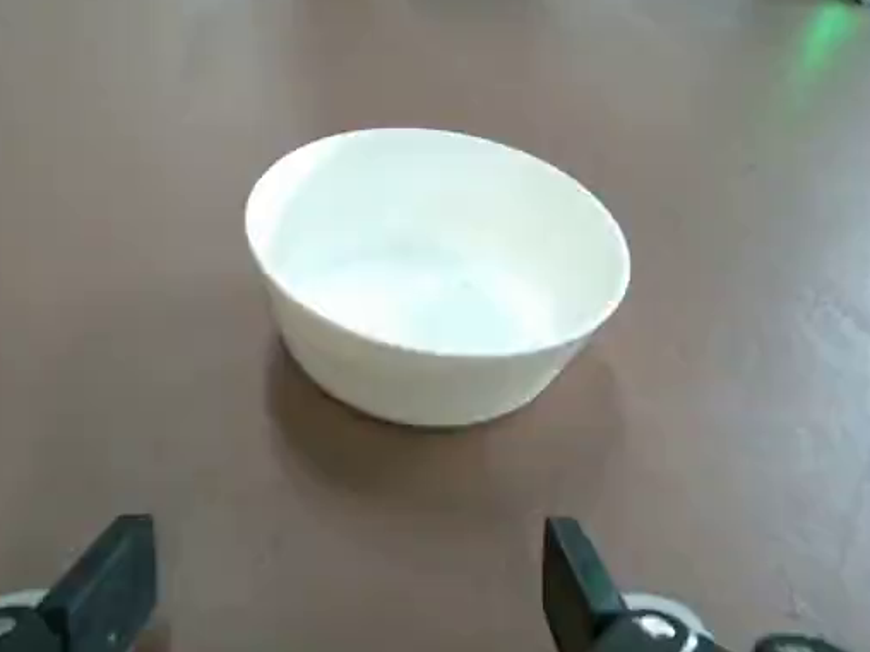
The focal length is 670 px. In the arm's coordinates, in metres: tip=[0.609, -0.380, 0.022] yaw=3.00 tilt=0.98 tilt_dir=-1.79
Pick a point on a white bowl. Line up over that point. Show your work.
White bowl: at (440, 267)
Spot straight below the gripper: (348, 569)
Offset right in the image ≈ 0.027 m
Offset up in the image ≈ 0.113 m
Image right, in the arm's axes = (cos(yaw), sin(yaw)) = (cos(3.00), sin(3.00)) = (-0.990, 0.141)
Image up, in the arm's axes = (-sin(yaw), cos(yaw)) = (-0.141, -0.990)
Move = offset right × image right + offset up × image up = 0.027 × (-0.990, 0.141) + 0.113 × (-0.141, -0.990) = (-0.043, -0.108) m
Target = tip + move = (0.609, -0.380) + (-0.043, -0.108) = (0.566, -0.488) m
Distance to move = √((-0.043)² + (-0.108)²) = 0.116 m
Lined up already (within 0.02 m)? 0.116 ≥ 0.02, so no
